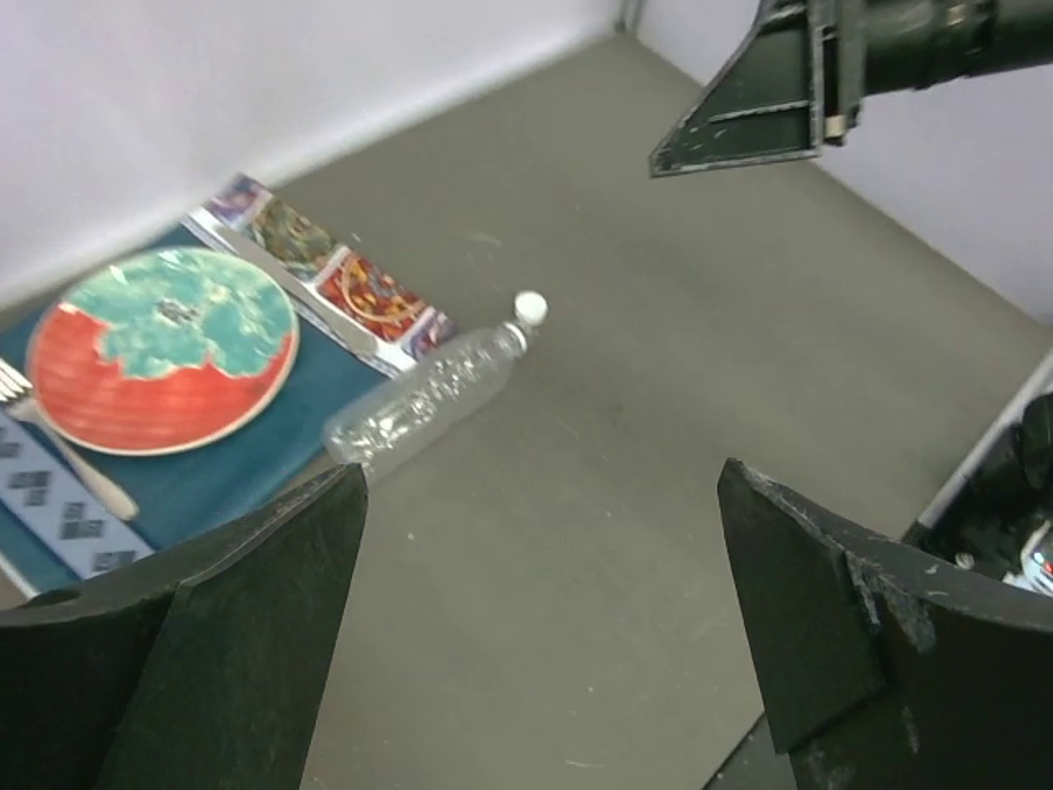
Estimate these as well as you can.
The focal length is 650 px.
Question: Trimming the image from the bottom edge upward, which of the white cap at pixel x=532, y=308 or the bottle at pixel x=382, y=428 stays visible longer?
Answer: the white cap

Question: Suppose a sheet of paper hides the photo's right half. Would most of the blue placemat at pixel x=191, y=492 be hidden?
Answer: no

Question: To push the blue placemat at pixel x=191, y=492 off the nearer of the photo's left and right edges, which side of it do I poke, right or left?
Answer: right

